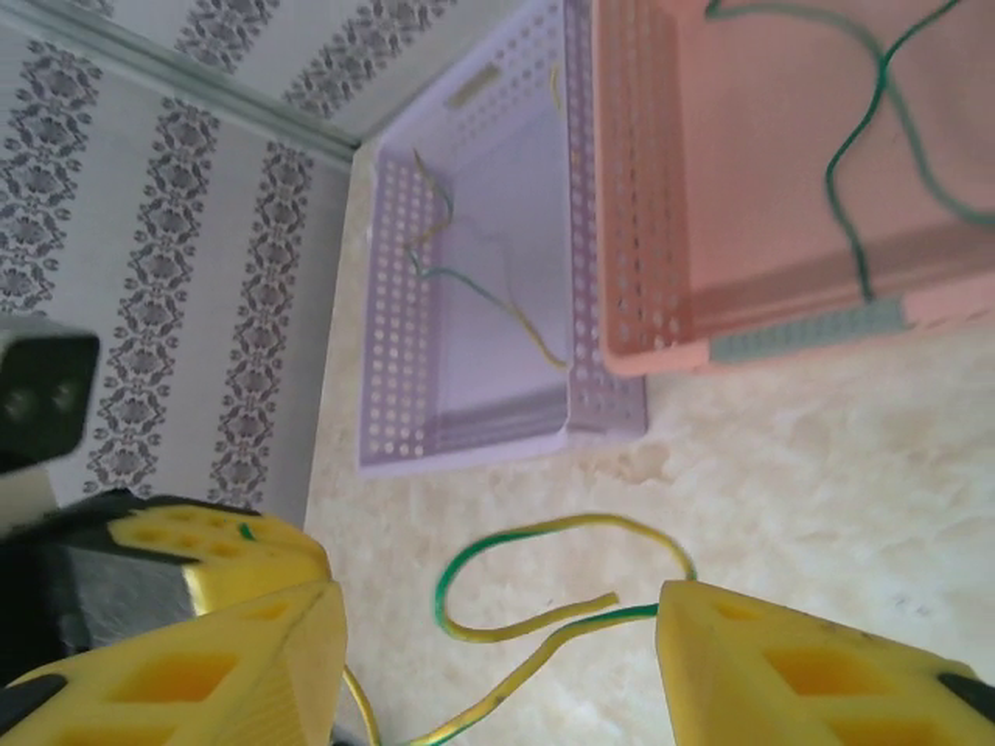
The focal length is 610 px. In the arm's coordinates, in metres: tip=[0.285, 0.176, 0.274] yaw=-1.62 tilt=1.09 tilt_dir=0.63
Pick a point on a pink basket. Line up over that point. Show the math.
Pink basket: at (723, 117)
Where the gripper would land: (979, 583)
Offset right in the picture ≈ -0.077 m
Offset up in the picture ≈ 0.286 m
Picture right, in the arm's axes = (cos(yaw), sin(yaw)) = (cos(-1.62), sin(-1.62)) = (-0.049, -0.999)
Picture up, in the arm's axes = (-sin(yaw), cos(yaw)) = (0.999, -0.049)
Move = offset right × picture right + offset up × picture up = -0.077 × (-0.049, -0.999) + 0.286 × (0.999, -0.049) = (0.289, 0.063) m
Goal = tip + move = (0.285, 0.176) + (0.289, 0.063) = (0.574, 0.239) m
Length of the move = √(0.289² + 0.063²) = 0.296 m
Already lined up (within 0.02 m)? 0.296 ≥ 0.02, so no
